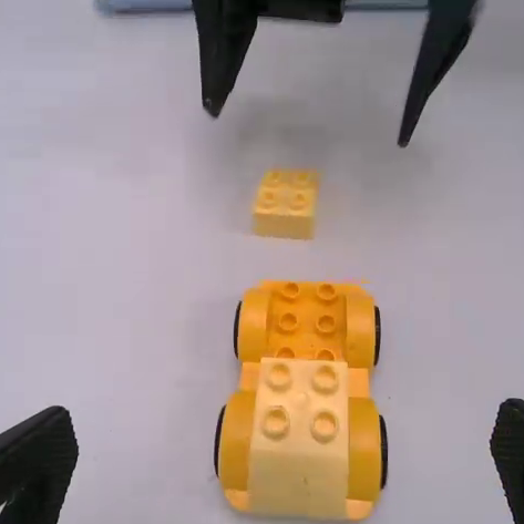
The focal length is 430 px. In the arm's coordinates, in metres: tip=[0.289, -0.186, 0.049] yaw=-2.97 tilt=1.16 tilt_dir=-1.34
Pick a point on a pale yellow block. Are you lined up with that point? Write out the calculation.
Pale yellow block: at (298, 465)
Where the gripper would land if lowered straight down: (305, 489)
Gap right in the image ≈ -0.002 m
Gap up in the image ≈ 0.006 m
Image right, in the arm's axes = (cos(yaw), sin(yaw)) = (cos(-2.97), sin(-2.97)) = (-0.985, -0.171)
Image up, in the arm's axes = (-sin(yaw), cos(yaw)) = (0.171, -0.985)
Move = gap right × image right + gap up × image up = -0.002 × (-0.985, -0.171) + 0.006 × (0.171, -0.985) = (0.003, -0.006) m
New position = tip + move = (0.289, -0.186) + (0.003, -0.006) = (0.292, -0.192) m
Distance to move = √(0.003² + (-0.006)²) = 0.007 m
Lined up (within 0.02 m)? 0.007 < 0.02, so yes
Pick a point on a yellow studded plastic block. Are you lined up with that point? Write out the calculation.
Yellow studded plastic block: at (286, 199)
Where the gripper would land if lowered straight down: (305, 489)
Gap right in the image ≈ -0.007 m
Gap up in the image ≈ 0.149 m
Image right, in the arm's axes = (cos(yaw), sin(yaw)) = (cos(-2.97), sin(-2.97)) = (-0.985, -0.171)
Image up, in the arm's axes = (-sin(yaw), cos(yaw)) = (0.171, -0.985)
Move = gap right × image right + gap up × image up = -0.007 × (-0.985, -0.171) + 0.149 × (0.171, -0.985) = (0.032, -0.146) m
New position = tip + move = (0.289, -0.186) + (0.032, -0.146) = (0.321, -0.332) m
Distance to move = √(0.032² + (-0.146)²) = 0.149 m
Lined up (within 0.02 m)? 0.149 ≥ 0.02, so no
